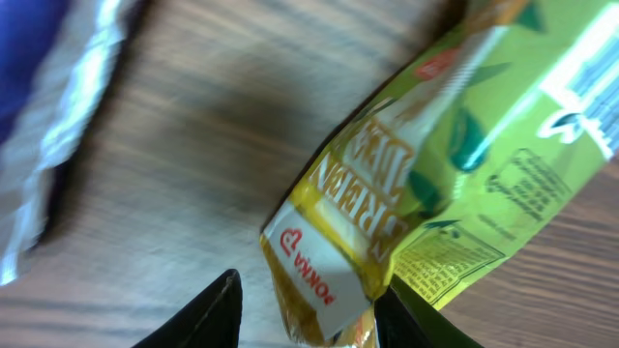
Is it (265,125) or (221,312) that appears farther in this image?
(265,125)

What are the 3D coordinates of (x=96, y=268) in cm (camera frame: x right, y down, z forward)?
(-8.1, 3.7, 12.0)

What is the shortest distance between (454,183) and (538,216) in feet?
0.105

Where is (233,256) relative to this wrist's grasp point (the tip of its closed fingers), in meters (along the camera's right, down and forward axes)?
(-0.029, -0.001, 0.030)

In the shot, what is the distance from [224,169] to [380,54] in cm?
7.2

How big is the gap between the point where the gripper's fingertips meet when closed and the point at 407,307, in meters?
0.035

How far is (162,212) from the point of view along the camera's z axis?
119 millimetres

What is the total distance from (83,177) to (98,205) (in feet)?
0.037

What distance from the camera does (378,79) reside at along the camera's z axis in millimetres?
118

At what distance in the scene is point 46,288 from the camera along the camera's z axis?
0.393 feet

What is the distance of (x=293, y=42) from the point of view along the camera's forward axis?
11.2 cm

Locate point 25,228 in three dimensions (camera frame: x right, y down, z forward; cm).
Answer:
(-10.3, 2.1, 11.4)

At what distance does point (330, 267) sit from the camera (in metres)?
0.093

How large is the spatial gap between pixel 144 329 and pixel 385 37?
0.489ft

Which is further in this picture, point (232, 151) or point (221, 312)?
point (232, 151)

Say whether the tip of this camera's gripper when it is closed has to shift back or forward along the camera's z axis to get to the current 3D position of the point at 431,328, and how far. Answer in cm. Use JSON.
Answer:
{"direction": "back", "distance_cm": 3.4}

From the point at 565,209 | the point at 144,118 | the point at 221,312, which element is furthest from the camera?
the point at 565,209

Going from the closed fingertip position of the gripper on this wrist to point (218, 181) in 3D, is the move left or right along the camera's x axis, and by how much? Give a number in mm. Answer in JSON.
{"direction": "left", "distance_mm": 33}

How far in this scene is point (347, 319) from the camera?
0.085m

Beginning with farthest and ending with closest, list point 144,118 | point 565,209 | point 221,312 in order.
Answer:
1. point 565,209
2. point 144,118
3. point 221,312

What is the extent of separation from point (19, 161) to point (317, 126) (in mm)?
107

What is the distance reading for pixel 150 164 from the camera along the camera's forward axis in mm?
115

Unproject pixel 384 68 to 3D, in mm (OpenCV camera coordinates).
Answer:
(29, -39, 117)

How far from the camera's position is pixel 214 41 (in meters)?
0.109

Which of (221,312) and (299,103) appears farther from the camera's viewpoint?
(299,103)

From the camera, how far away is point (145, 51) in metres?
0.108
